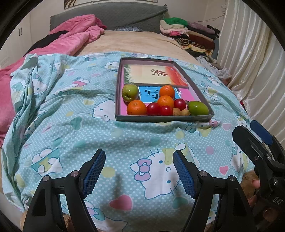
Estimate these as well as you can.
### What's the distance from my viewpoint to the point at 233,111, in m?
about 0.307 meters

### How far from the camera would you say the tray located at 192,92 is, in m?
about 0.303 meters

### does the point at 139,59 exceed 0.3 meters in distance from the camera
Write 1 for yes and 0 for no.
1

### Where along the depth axis is the point at 154,186, counting from the camera, in m?
about 0.152 meters

### From the camera's viewpoint, is the point at 121,60 closer in than the point at 90,147? Write 1 for yes and 0 for no.
0

### i need the depth for the point at 47,130
Report lengths in m.
about 0.174 meters

### How far does the camera sit from the point at 67,59, in m?
about 0.337 meters

